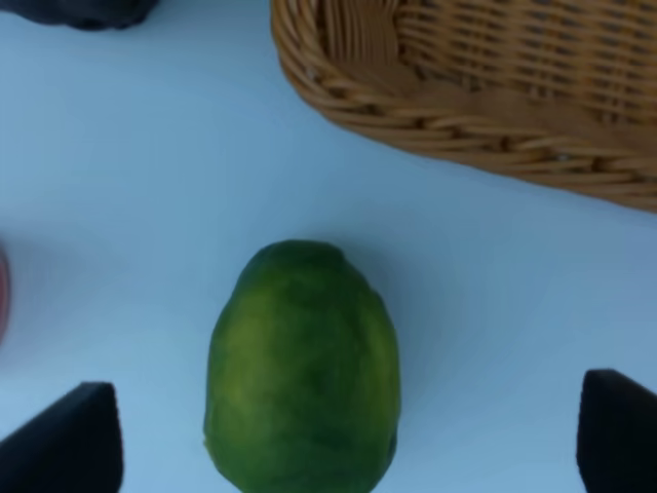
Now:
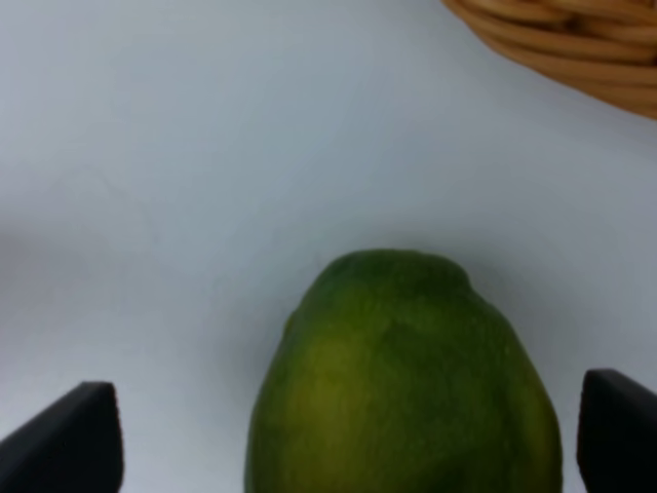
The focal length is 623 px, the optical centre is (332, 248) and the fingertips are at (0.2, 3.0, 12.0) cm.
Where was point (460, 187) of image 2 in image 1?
[350, 201]
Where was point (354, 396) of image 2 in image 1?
[266, 323]
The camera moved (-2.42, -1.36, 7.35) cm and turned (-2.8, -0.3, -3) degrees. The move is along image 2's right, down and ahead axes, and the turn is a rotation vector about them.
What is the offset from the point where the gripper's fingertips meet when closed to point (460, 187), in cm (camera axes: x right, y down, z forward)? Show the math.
Same point in image 1: (350, 201)
Lens distortion: small
Without the rotation = (350, 201) rotated by (2.8, 0.3, 3) degrees = (357, 171)
Disparity in x = 357 − 460 = -103 px
Pixels from centre = 357 − 332 = 25 px
Depth = (focal length × move right − pixels from centre × move ahead) / disparity = (623 × (-2.42) − 25 × 7.35) / (-103) = (-1507.66 − 183.75) / (-103) = -1691.41 / (-103) = 16.4 cm
Right of the camera = (x − centre x) × depth / focal length = (460 − 332) × 16.4 / 623 = 3.4 cm
Down from the camera = (y − centre y) × depth / focal length = (187 − 248) × 16.4 / 623 = -1.6 cm
Offset = (right, down, depth) − fingertips = (3.4, -1.6, 16.4) − (0.2, 3.0, 12.0) = (3.2, -4.6, 4.4) cm
If I closed now, would that point be between the fingertips? no
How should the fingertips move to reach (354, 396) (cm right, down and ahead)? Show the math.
Same point in image 1: (266, 323)
Lens distortion: small
Without the rotation = (266, 323) rotated by (2.8, 0.3, 3) degrees = (267, 289)
Disparity in y = 289 − 396 = -107 px
Pixels from centre = 289 − 248 = 41 px
Depth = (focal length × move down − pixels from centre × move ahead) / disparity = (623 × (-1.36) − 41 × 7.35) / (-107) = (-847.28 − 301.35) / (-107) = -1148.63 / (-107) = 10.7 cm
Right of the camera = (x − centre x) × depth / focal length = (354 − 332) × 10.7 / 623 = 0.4 cm
Down from the camera = (y − centre y) × depth / focal length = (396 − 248) × 10.7 / 623 = 2.5 cm
Offset = (right, down, depth) − fingertips = (0.4, 2.5, 10.7) − (0.2, 3.0, 12.0) = (0.2, -0.5, -1.3) cm
If I closed now, would that point be between the fingertips? yes
